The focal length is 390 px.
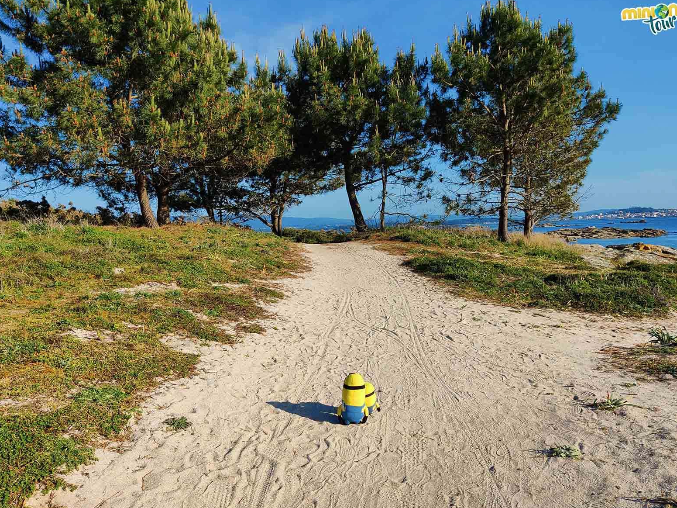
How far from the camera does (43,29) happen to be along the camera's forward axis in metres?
11.9

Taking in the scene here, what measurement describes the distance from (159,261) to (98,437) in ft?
22.0

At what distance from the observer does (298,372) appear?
565 cm

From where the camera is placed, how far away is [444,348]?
22.0 feet

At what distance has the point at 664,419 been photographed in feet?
13.3

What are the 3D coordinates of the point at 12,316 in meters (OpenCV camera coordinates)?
(-4.76, 0.91, 5.66)

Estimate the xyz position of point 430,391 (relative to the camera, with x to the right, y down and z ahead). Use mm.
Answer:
(1223, 1820, 5130)

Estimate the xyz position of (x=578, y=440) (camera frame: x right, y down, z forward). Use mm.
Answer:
(2377, 1849, 3825)

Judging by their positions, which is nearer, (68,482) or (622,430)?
(68,482)

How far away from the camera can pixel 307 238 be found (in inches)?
1026

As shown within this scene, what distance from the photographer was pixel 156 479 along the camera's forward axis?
10.8 ft

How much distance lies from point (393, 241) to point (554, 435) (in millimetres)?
16447

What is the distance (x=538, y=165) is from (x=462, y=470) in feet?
66.3

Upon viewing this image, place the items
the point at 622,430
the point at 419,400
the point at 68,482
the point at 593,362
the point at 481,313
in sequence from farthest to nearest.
the point at 481,313, the point at 593,362, the point at 419,400, the point at 622,430, the point at 68,482

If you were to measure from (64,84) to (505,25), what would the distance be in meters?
16.9

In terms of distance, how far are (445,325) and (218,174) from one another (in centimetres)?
1459

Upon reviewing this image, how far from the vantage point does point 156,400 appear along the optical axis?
448 cm

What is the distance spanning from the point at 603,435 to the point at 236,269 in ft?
30.3

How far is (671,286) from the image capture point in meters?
10.1

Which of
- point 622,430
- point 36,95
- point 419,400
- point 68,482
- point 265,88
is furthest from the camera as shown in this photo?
point 265,88

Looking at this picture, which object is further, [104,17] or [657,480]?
[104,17]

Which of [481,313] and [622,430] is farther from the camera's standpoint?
[481,313]

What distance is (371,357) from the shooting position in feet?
20.7
